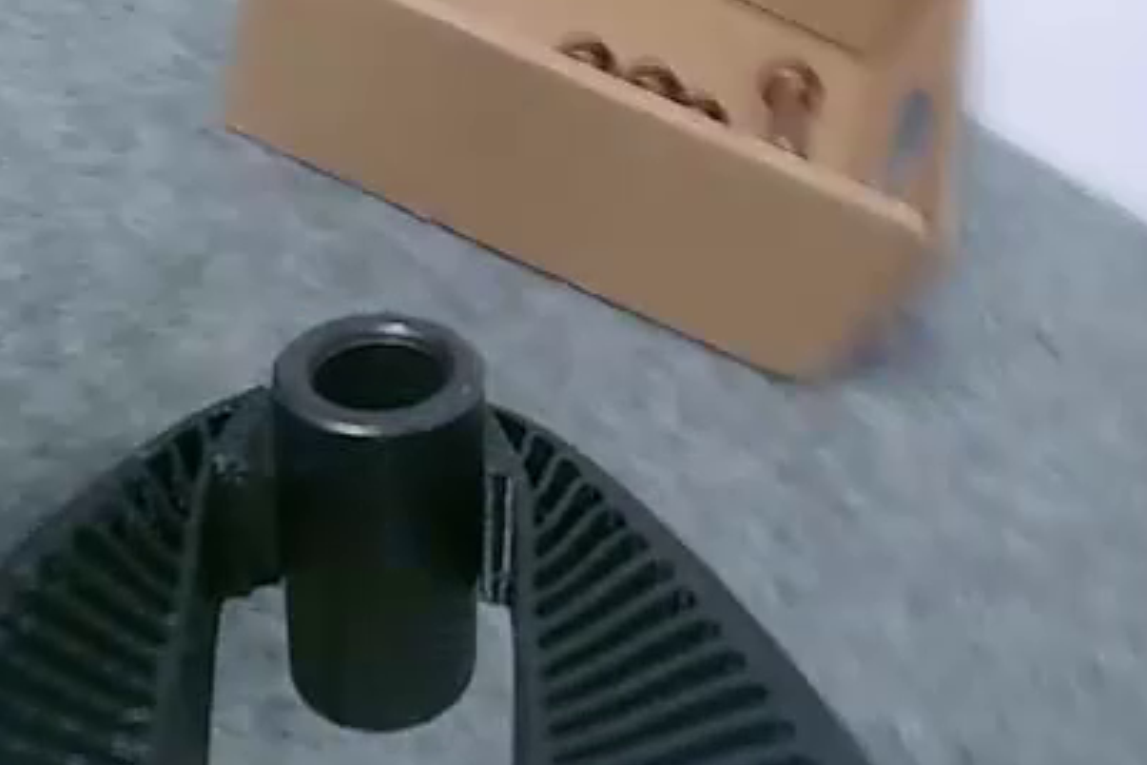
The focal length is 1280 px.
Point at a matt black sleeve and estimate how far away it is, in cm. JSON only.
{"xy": [380, 518], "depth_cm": 11.7}
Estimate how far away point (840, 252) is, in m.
0.323
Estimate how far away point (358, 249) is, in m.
0.352
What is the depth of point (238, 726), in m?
0.254
